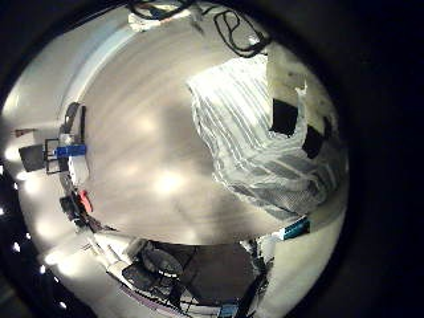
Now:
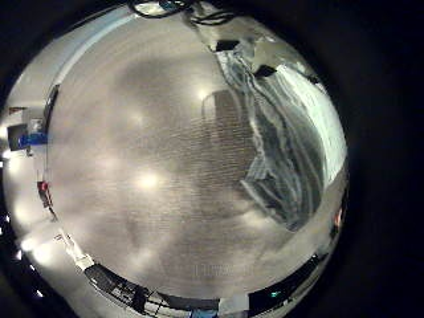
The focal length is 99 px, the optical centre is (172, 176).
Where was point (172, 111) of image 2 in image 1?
[227, 124]
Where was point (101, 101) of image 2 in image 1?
[181, 116]
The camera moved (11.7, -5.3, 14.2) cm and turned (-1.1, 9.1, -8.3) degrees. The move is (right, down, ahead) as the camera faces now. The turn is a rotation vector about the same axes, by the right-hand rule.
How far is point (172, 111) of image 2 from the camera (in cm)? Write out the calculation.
In image 1: (227, 124)
Lens distortion: too large to triangulate
Depth by eye ≈ 8.2 cm
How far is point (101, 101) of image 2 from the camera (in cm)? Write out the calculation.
In image 1: (181, 116)
Lens distortion: too large to triangulate
Depth by eye ≈ 10.6 cm
